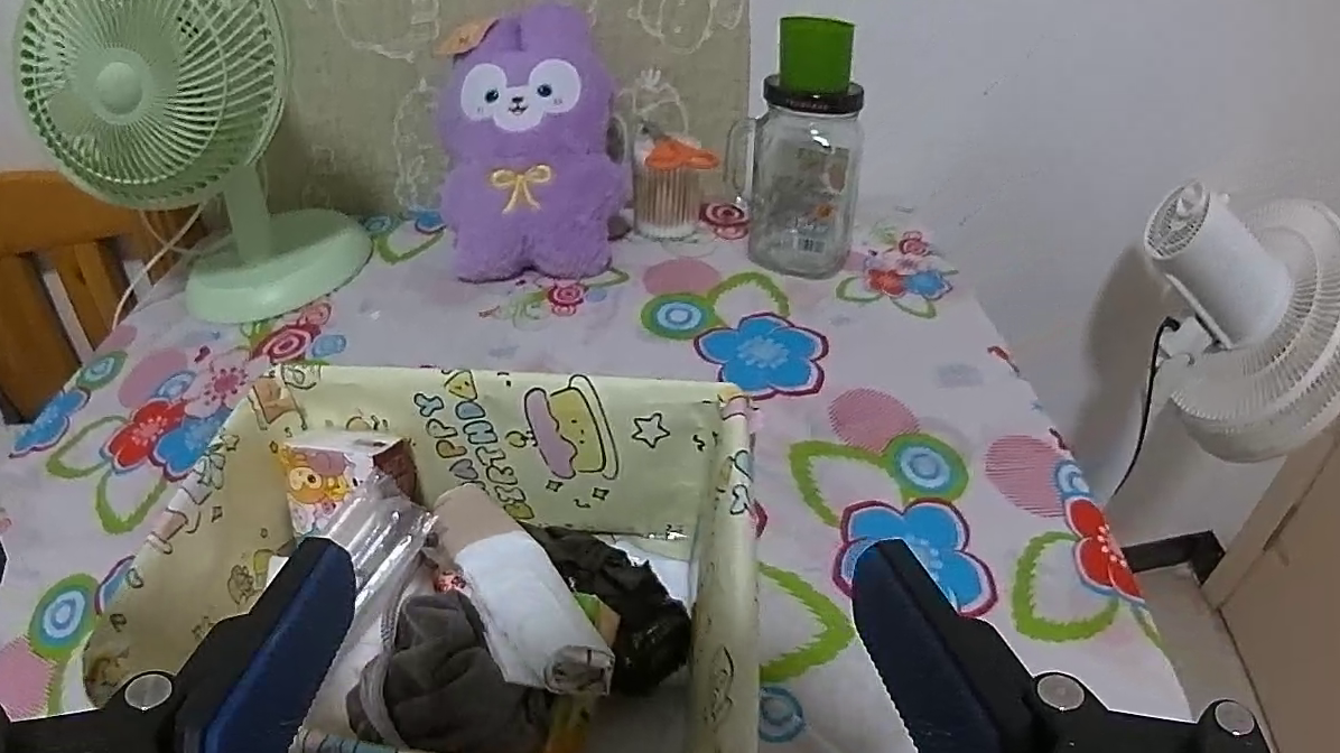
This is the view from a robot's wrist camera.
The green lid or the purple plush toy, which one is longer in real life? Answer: the purple plush toy
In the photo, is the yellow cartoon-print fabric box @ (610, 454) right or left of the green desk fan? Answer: right
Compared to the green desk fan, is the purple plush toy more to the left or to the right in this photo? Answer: right
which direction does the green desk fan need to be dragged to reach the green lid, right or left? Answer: right
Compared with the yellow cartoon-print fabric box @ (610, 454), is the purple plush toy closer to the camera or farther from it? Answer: farther
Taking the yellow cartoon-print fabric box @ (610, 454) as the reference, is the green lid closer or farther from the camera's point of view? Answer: farther
